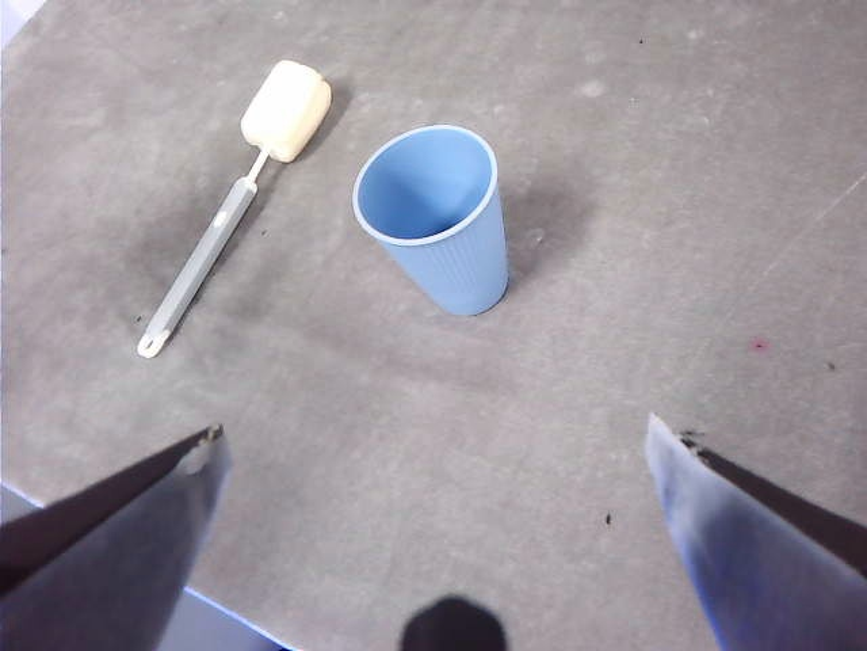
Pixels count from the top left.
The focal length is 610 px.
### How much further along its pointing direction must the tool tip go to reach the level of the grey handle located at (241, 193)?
approx. 0.39 m

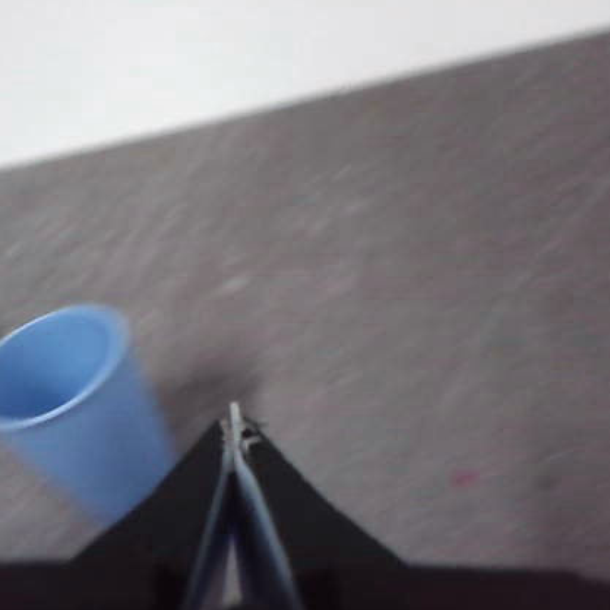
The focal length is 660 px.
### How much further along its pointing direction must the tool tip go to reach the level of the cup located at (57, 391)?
approx. 0.21 m

